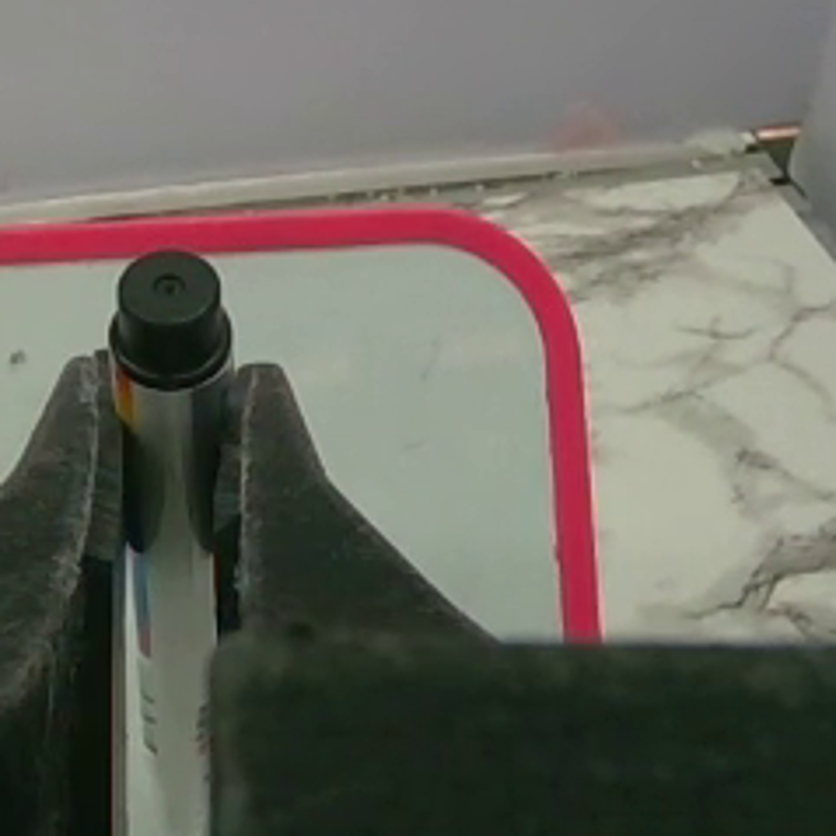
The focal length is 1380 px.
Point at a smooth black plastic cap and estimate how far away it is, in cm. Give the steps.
Pixel: (166, 334)
Edge pixels: (171, 253), (171, 386)
Apparent span = 386 - 253 = 133 px
True span ≈ 1.1 cm
Depth = focal length × true span / apparent span = 1380 × 1.1 / 133 = 11.4 cm
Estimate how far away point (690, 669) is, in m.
0.034
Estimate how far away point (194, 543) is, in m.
0.121
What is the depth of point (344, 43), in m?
0.630
